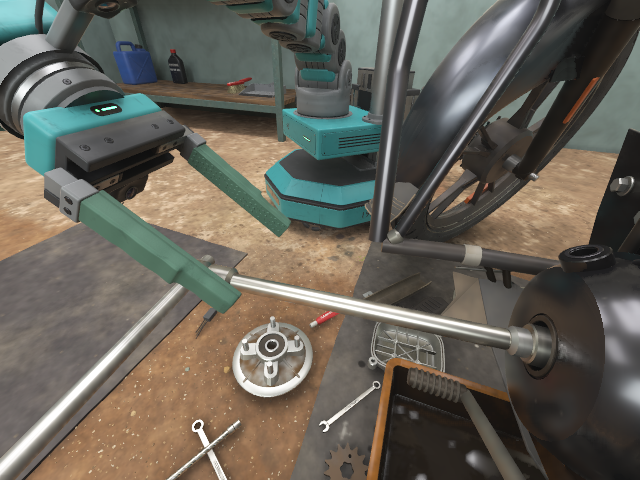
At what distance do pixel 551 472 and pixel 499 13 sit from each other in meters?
0.517

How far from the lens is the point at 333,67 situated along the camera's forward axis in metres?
0.702

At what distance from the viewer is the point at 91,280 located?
678mm

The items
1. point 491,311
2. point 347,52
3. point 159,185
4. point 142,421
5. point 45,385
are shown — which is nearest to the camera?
point 491,311

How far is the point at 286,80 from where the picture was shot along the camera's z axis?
2.055 m

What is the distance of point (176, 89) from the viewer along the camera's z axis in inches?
75.17

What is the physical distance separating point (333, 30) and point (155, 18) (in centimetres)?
237.2

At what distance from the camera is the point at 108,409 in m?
0.446

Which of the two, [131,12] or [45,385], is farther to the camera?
[131,12]

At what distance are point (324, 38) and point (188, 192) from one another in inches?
30.42

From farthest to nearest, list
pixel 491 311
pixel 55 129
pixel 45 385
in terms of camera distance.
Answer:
pixel 45 385 → pixel 491 311 → pixel 55 129

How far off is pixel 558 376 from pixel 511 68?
0.906ft

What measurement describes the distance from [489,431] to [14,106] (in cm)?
35.2

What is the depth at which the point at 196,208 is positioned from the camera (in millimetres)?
994

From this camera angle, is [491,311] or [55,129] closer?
[55,129]

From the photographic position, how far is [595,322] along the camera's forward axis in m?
0.141

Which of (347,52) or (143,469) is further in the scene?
(347,52)

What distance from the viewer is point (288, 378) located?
1.504 ft

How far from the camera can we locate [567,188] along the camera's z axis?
1.204 m

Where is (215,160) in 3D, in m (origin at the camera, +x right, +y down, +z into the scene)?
(-0.087, -0.066, 0.226)

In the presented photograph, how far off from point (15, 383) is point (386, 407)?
628 millimetres

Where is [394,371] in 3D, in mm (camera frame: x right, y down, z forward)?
(117, 206, 425)

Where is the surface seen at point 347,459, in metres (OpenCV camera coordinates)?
(0.039, 0.314, 0.388)
